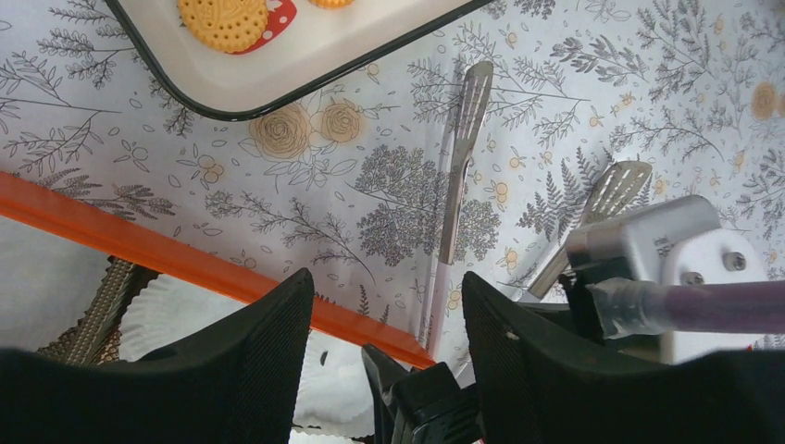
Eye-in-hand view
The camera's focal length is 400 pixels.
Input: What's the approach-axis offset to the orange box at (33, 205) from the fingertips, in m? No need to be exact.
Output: 0.06 m forward.
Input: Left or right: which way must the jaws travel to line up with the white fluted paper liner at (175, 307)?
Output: Should be left.
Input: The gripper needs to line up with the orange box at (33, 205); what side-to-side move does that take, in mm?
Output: Should be 184 mm to the left.
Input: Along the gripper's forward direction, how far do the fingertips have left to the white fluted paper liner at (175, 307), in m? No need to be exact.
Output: I'd say 0.04 m.
